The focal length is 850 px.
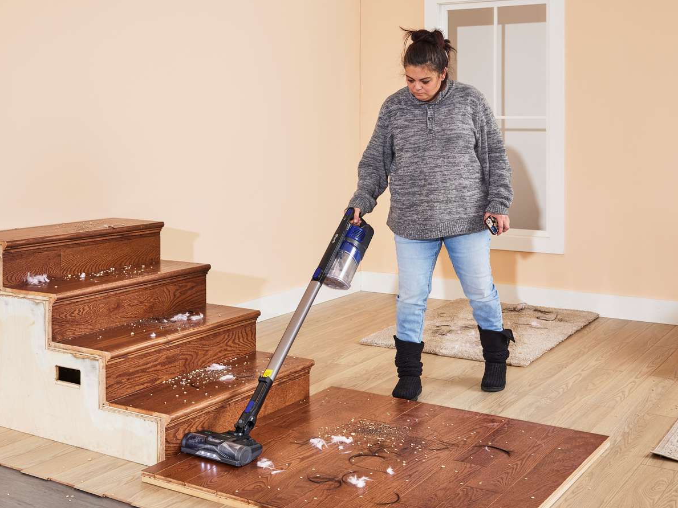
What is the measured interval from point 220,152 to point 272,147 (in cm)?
41

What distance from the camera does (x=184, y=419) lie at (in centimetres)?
249

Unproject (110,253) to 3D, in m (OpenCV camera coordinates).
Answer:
(-0.83, 0.00, 3.10)

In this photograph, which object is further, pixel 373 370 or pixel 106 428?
pixel 373 370

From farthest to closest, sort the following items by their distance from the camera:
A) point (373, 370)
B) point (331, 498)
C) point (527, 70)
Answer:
1. point (527, 70)
2. point (373, 370)
3. point (331, 498)

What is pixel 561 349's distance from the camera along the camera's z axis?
12.4 ft

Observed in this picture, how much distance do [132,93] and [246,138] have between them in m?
0.78

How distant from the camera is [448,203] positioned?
2938 millimetres

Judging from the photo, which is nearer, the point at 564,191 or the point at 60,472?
the point at 60,472

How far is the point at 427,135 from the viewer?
9.67 feet

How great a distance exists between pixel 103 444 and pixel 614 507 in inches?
57.7

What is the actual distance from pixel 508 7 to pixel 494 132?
9.31 ft

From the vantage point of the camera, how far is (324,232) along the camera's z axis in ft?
16.1

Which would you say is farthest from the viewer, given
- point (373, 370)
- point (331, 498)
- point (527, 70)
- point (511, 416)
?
point (527, 70)

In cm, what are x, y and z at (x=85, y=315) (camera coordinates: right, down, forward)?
(-82, 20, 276)

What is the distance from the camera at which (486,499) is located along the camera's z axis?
2.18 meters

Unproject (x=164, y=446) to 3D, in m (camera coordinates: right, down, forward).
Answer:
(-0.50, 0.55, 2.44)

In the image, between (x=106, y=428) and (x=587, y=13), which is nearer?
(x=106, y=428)

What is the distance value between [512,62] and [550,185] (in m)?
1.85

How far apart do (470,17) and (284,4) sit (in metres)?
2.08

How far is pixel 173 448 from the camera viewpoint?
97.3 inches

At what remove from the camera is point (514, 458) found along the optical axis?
2.45 m

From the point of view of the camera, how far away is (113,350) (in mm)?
2552
